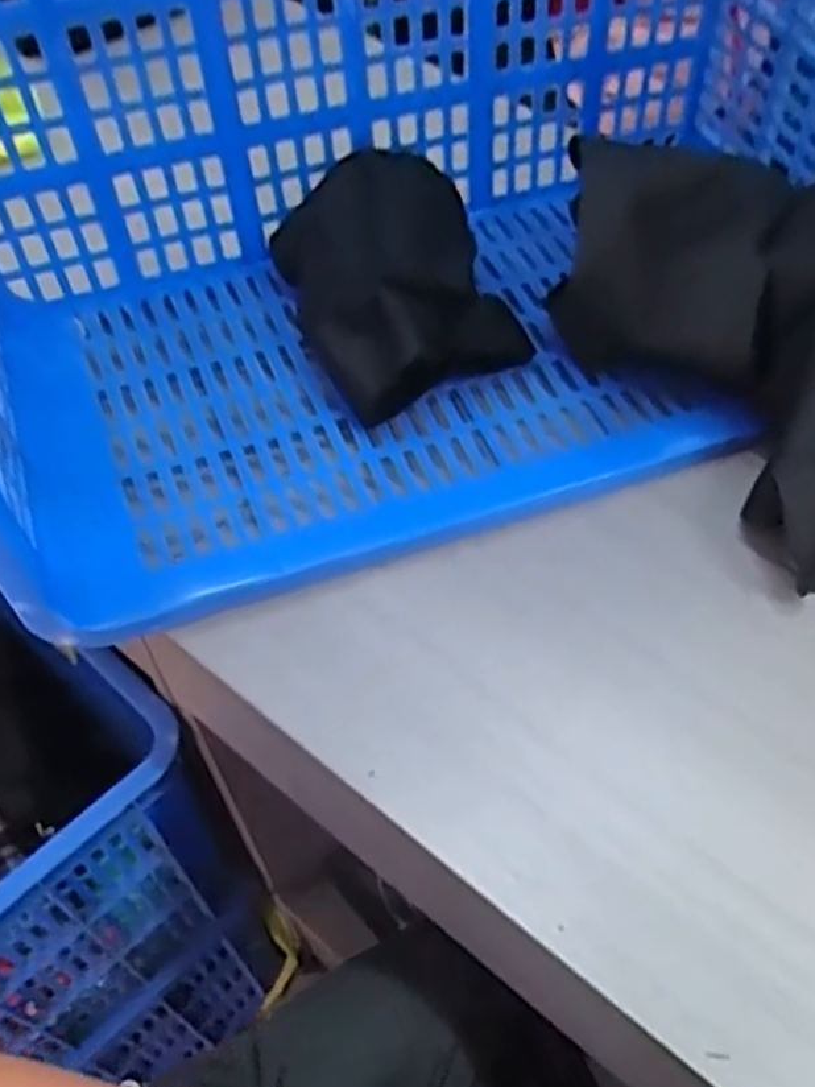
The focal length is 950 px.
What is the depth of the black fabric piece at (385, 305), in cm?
67.8
